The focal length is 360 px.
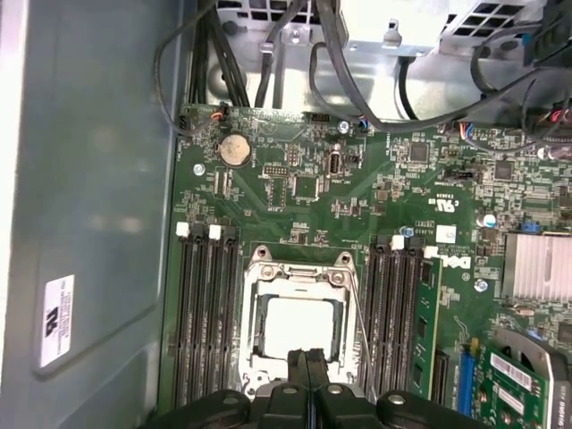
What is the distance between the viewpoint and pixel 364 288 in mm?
236

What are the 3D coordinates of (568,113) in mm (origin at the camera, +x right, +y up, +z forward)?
(189, 70, 232)

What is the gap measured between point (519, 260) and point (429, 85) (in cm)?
13.3

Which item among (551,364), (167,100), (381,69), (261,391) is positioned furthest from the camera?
(381,69)

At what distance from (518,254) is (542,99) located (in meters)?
0.106

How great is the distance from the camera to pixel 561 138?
9.25 inches

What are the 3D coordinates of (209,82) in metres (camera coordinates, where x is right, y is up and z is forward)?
(-0.054, 0.098, 0.255)

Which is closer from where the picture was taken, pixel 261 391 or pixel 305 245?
pixel 261 391

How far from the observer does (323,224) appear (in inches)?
9.35

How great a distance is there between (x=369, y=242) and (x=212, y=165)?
0.384 feet

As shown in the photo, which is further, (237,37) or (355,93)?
(237,37)

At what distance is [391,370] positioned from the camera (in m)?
0.234

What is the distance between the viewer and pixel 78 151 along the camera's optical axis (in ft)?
0.437

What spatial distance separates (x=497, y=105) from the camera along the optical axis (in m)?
0.248

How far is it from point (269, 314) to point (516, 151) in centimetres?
19.6

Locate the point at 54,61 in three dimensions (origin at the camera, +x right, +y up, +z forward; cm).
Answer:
(-7.4, 5.1, 11.3)

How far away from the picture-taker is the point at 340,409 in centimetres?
9.6

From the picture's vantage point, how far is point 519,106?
0.231 m

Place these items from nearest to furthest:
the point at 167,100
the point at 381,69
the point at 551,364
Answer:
the point at 551,364
the point at 167,100
the point at 381,69

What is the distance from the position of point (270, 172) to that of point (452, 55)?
0.156 meters

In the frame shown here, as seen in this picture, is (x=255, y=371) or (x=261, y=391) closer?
(x=261, y=391)

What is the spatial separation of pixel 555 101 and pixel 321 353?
0.236 m

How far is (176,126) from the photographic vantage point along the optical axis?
21.4cm
